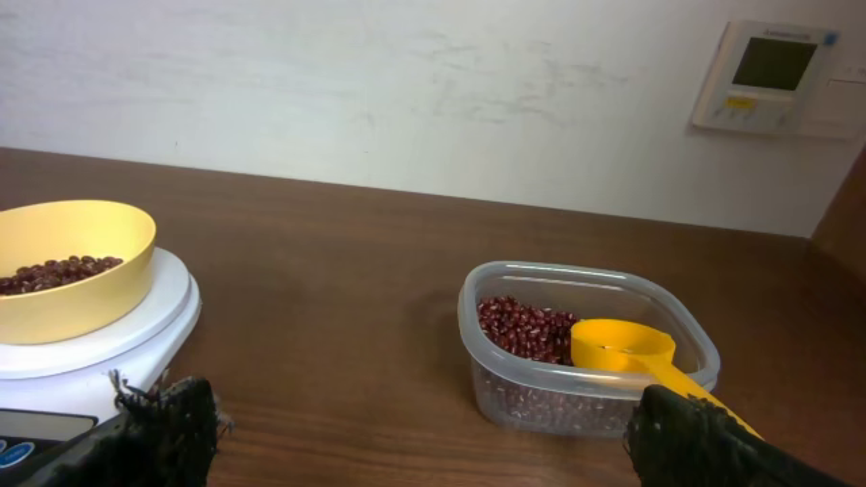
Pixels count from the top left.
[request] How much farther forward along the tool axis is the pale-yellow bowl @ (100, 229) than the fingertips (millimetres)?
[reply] ~232mm.
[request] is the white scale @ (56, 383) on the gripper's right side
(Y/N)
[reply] N.
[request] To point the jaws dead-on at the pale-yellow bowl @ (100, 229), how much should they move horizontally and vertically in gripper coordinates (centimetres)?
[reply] Left 25.1cm; down 5.7cm.
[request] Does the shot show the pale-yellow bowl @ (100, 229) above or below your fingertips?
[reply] Above.
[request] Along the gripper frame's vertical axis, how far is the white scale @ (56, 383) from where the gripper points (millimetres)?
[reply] Down 114mm.
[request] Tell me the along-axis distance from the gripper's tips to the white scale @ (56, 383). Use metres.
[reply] ~0.128m.
